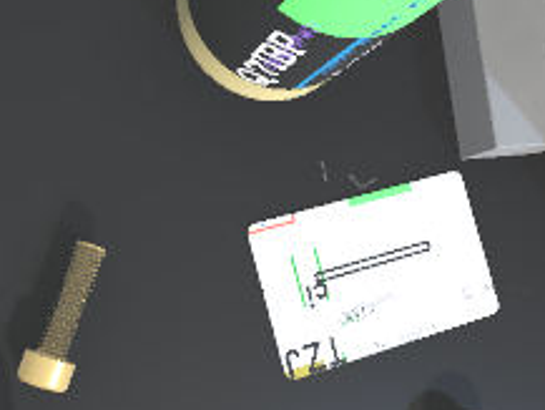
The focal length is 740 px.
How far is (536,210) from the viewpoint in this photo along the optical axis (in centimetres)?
29.1

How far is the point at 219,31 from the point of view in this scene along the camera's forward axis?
0.225 meters

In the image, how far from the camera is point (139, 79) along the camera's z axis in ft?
0.810

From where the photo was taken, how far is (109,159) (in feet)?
0.790
